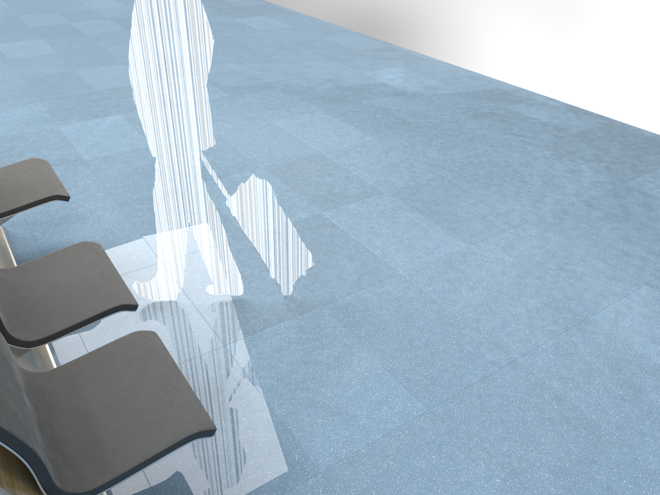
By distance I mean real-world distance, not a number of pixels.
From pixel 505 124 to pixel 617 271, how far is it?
210 centimetres

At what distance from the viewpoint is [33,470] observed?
130cm

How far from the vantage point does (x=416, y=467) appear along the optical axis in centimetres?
195

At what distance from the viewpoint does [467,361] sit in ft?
7.84

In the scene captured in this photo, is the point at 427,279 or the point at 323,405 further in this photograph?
the point at 427,279

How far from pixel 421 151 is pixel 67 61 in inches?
158

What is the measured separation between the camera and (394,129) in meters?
4.59

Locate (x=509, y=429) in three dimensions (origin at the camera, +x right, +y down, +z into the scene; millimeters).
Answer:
(658, 668, 2097)

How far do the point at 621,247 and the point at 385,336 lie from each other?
5.18ft

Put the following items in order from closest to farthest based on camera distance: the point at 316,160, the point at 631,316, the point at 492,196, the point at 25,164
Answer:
the point at 631,316 → the point at 25,164 → the point at 492,196 → the point at 316,160

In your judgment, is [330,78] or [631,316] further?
[330,78]

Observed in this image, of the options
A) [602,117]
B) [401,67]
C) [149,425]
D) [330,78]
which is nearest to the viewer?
[149,425]

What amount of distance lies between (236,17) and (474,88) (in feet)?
13.2

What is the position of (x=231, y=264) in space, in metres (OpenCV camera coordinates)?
(-0.45, 0.08, 2.61)

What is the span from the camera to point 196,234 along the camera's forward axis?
98.4 inches

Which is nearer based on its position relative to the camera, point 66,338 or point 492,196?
point 66,338

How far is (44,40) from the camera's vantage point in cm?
664

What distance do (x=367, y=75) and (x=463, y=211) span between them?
2.83 m

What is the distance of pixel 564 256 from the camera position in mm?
3085

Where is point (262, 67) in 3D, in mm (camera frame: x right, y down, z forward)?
(-703, -1880, 5964)

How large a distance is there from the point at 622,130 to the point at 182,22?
13.0 feet

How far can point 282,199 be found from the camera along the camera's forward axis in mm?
3541

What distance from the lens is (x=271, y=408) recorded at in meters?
2.15
